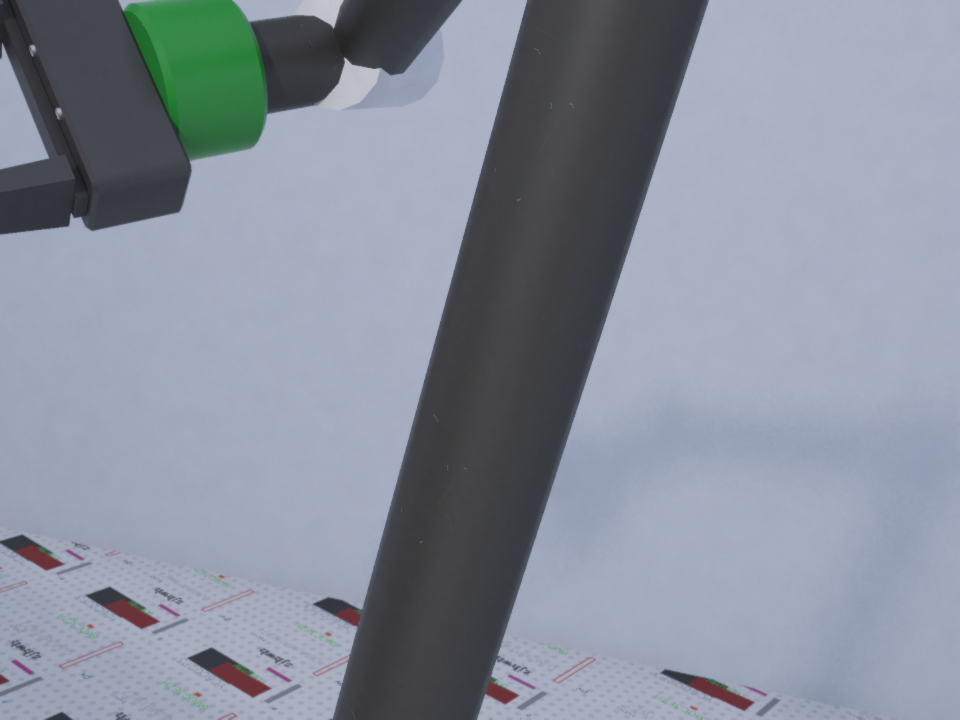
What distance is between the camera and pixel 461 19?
2.234m

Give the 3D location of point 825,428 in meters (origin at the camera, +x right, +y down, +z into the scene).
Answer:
(0.640, 0.127, 2.261)

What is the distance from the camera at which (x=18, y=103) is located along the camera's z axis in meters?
2.495

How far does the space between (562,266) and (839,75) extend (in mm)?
1945

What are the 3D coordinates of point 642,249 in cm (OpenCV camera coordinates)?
(30.1, -20.5, 226.0)

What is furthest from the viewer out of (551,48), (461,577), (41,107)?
(41,107)

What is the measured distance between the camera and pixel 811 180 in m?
2.157

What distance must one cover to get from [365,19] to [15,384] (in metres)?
2.340

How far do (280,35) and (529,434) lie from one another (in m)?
0.318

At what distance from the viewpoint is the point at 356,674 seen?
1.212 feet

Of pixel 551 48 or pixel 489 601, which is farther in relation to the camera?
pixel 489 601

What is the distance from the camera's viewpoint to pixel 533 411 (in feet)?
1.073

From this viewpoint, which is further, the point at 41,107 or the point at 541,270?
the point at 41,107

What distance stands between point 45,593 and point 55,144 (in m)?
2.180

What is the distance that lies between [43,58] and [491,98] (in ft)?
5.836

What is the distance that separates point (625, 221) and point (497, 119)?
0.043 metres

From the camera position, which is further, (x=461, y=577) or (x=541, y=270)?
(x=461, y=577)

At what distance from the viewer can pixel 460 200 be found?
2321 mm

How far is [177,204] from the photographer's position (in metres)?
0.549

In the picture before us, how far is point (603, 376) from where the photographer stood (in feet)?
7.676

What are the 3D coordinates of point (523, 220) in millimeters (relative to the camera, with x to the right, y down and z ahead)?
(11, -35, 309)

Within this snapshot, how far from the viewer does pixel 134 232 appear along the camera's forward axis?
8.217 feet

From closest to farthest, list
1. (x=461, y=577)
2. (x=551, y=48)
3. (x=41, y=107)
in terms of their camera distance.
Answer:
(x=551, y=48) < (x=461, y=577) < (x=41, y=107)
